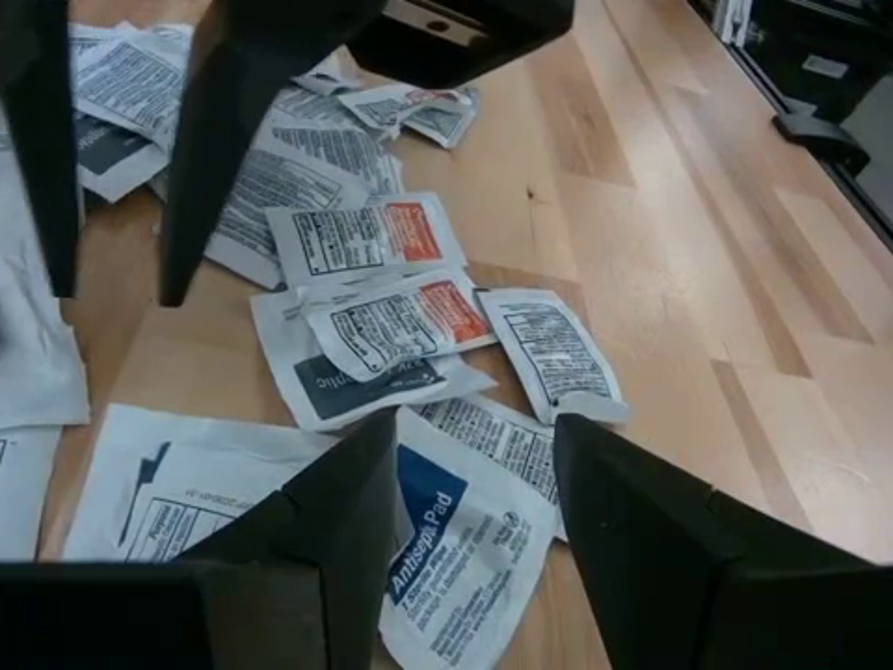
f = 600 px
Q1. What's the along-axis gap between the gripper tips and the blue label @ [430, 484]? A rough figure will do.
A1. About 0.02 m.

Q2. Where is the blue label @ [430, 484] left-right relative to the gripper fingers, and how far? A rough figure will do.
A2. Probably 0.01 m to the left.

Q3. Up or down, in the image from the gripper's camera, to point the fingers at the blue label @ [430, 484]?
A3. The gripper should go down.

